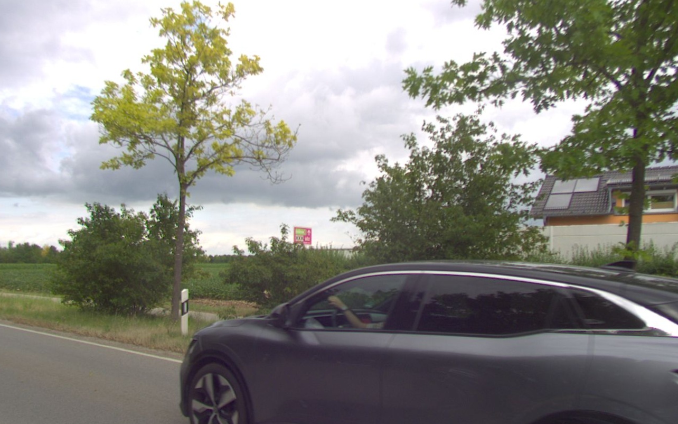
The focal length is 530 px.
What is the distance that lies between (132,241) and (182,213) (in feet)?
6.05

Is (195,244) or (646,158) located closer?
(646,158)

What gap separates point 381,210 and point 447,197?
1.18 m

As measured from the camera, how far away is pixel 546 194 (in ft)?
29.5

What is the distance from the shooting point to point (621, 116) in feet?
22.7

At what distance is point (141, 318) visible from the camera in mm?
12973

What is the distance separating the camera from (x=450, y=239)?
27.2 feet

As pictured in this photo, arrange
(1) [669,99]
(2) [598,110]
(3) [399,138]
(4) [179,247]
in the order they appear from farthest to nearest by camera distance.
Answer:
(4) [179,247]
(3) [399,138]
(2) [598,110]
(1) [669,99]

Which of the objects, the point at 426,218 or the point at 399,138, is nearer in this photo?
the point at 426,218

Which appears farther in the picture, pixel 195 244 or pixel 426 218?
pixel 195 244

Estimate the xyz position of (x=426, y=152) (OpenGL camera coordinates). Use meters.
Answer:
(1.35, 0.89, -8.33)

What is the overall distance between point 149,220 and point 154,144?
3.02 metres

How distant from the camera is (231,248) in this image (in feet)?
33.0

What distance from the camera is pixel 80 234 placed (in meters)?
14.0

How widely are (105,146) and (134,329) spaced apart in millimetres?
3820

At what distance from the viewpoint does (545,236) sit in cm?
765

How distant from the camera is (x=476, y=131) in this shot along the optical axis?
30.4 feet

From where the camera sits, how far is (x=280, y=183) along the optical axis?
38.2 ft

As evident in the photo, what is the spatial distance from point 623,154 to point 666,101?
772 millimetres

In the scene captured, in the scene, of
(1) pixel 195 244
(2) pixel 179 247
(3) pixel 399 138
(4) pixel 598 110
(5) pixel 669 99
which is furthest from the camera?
(1) pixel 195 244

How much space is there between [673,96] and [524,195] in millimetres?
2900

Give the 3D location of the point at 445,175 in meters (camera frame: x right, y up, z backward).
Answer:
(1.73, 0.57, -8.78)

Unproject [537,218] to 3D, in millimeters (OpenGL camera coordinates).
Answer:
(2703, -88, -7363)
